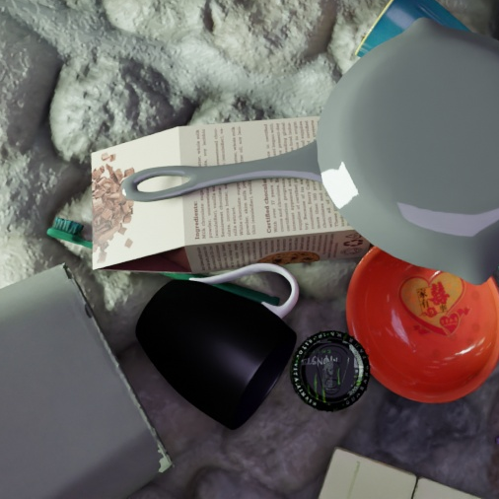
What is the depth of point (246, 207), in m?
0.661
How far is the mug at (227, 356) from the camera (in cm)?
67.6
